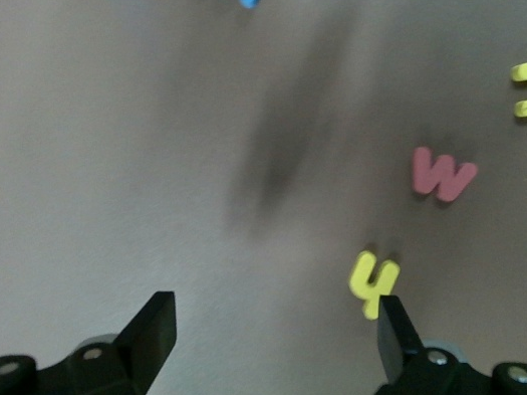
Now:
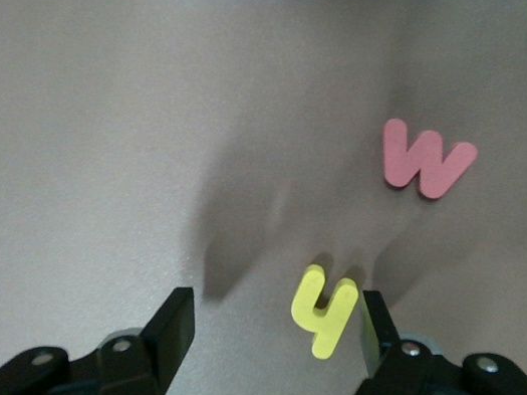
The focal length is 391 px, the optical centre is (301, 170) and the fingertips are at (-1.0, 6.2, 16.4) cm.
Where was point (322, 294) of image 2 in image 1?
[373, 272]
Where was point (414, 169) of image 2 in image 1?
[435, 181]
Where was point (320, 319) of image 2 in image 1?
[372, 289]
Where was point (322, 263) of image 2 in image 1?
[372, 250]
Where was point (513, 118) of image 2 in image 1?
[499, 146]
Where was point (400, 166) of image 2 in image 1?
[426, 179]
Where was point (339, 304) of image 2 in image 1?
[385, 278]
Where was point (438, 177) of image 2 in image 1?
[451, 186]
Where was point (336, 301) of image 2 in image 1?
[383, 276]
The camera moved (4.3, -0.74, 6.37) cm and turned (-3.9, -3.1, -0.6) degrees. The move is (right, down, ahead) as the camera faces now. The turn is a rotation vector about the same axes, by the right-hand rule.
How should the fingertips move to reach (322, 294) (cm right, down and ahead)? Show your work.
Match in image 1: (373, 272)
Lens distortion: small
With the camera's turn undone = (373, 272) rotated by (3.9, 3.1, 0.6) degrees = (393, 246)
Parallax in x = 393 − 322 = 71 px
Pixels from centre = 393 − 301 = 92 px
Depth = (focal length × move right − pixels from centre × move ahead) / parallax = (391 × 4.3 − 92 × 6.37) / 71 = (1681.3 − 586.04) / 71 = 1095.26 / 71 = 15.4 cm
Right of the camera = (x − centre x) × depth / focal length = (322 − 301) × 15.4 / 391 = 0.8 cm
Down from the camera = (y − centre y) × depth / focal length = (294 − 170) × 15.4 / 391 = 4.9 cm
Offset = (right, down, depth) − fingertips = (0.8, 4.9, 15.4) − (-1.0, 6.2, 16.4) = (1.8, -1.3, -1.0) cm
Is that point where the fingertips would close? maybe
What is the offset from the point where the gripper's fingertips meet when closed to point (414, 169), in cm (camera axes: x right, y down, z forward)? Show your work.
Match in image 1: (435, 181)
Lens distortion: small
With the camera's turn undone = (435, 181) rotated by (3.9, 3.1, 0.6) degrees = (459, 156)
Parallax in x = 459 − 414 = 45 px
Pixels from centre = 459 − 301 = 158 px
Depth = (focal length × move right − pixels from centre × move ahead) / parallax = (391 × 4.3 − 158 × 6.37) / 45 = (1681.3 − 1006.46) / 45 = 674.84 / 45 = 15.0 cm
Right of the camera = (x − centre x) × depth / focal length = (414 − 301) × 15.0 / 391 = 4.3 cm
Down from the camera = (y − centre y) × depth / focal length = (169 − 170) × 15.0 / 391 = 0.0 cm
Offset = (right, down, depth) − fingertips = (4.3, 0.0, 15.0) − (-1.0, 6.2, 16.4) = (5.3, -6.2, -1.4) cm
Is that point where the fingertips would close? no
